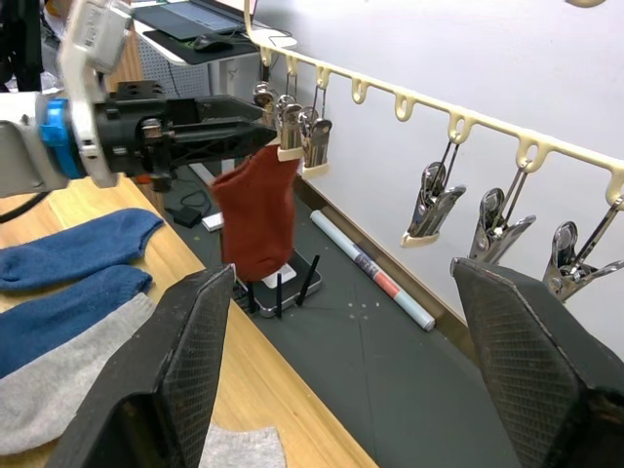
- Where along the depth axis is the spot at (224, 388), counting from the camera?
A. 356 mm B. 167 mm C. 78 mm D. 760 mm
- A
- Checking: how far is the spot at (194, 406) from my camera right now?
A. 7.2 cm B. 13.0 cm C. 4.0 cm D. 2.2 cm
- A
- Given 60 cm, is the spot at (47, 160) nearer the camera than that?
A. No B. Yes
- B
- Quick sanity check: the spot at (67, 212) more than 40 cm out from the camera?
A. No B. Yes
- B
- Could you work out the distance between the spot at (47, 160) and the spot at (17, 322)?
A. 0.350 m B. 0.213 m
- B
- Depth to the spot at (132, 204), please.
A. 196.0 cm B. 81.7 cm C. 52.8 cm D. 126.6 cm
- C
